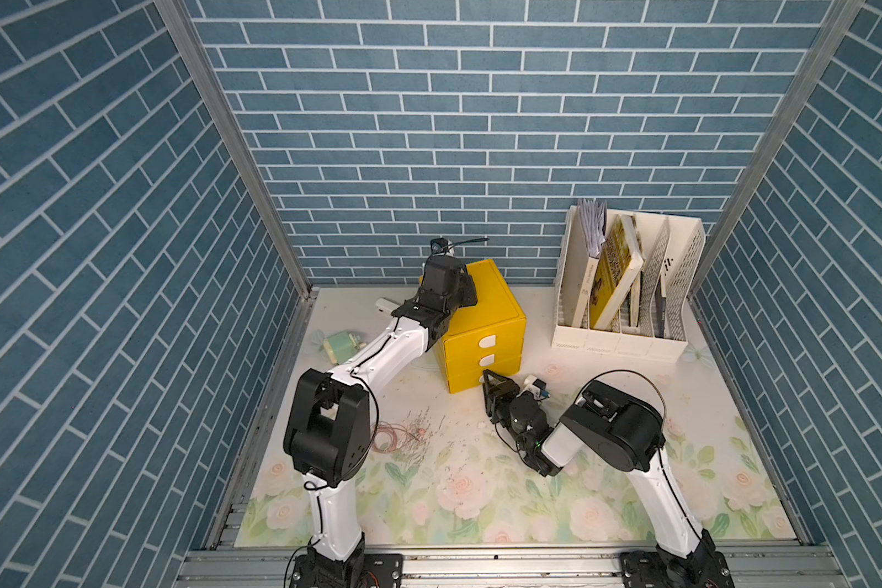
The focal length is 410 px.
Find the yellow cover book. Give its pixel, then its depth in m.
(619, 261), 0.979 m
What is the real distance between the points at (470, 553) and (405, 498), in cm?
17.0
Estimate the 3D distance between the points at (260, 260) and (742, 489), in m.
1.248
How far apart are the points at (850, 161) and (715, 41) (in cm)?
33.6
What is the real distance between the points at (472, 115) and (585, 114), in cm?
24.9
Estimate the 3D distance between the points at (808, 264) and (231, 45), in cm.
122.2
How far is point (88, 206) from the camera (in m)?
0.580
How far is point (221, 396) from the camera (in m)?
0.875
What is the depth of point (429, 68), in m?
0.812
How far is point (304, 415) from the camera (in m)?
0.510
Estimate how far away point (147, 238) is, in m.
0.676
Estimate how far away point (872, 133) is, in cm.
69.3
